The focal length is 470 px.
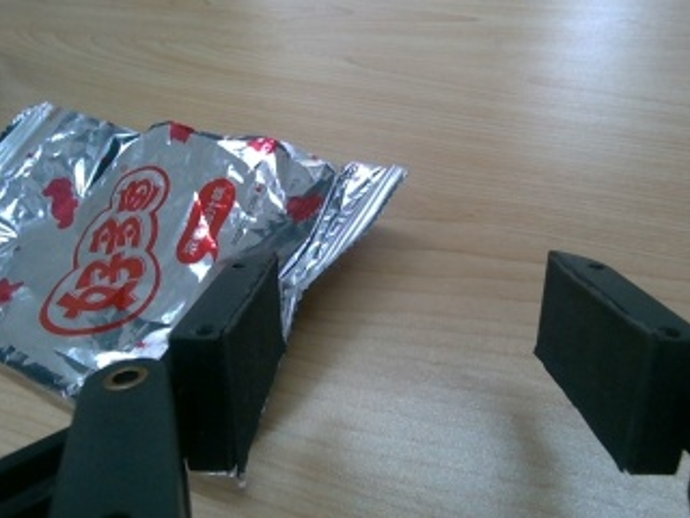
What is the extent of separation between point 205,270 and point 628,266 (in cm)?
13.4

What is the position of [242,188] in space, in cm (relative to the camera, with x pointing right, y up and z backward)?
(-3.5, 2.4, -16.2)

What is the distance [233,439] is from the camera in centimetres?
7.2

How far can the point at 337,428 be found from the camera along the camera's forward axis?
12.5 cm

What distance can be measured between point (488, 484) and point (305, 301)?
0.243 ft

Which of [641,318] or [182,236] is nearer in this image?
[641,318]

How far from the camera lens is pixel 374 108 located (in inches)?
8.16

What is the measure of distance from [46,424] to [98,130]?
11.3 centimetres

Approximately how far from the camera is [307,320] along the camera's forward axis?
14.6cm

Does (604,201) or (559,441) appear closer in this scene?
(559,441)

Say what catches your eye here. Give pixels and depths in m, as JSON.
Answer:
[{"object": "foil snack packet", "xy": [117, 249], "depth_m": 0.167}]

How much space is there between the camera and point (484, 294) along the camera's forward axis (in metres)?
0.141

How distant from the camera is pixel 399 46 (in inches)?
9.36

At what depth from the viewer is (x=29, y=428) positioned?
0.136m

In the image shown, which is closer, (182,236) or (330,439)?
(330,439)

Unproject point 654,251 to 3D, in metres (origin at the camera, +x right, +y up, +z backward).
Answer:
(0.098, 0.002, -0.142)

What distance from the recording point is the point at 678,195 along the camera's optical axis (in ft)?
0.503

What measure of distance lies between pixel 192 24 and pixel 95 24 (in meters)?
0.071
